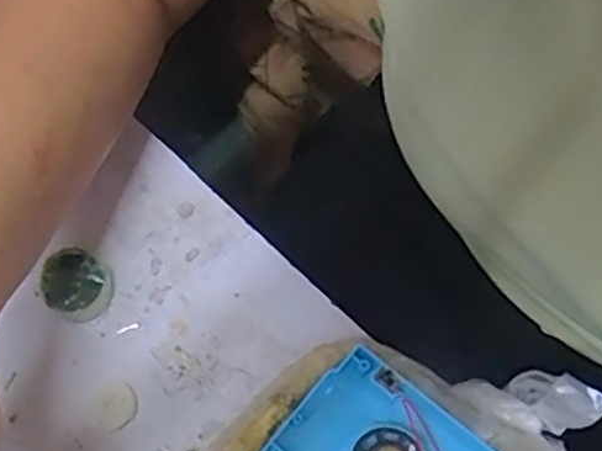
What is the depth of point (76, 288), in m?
0.353
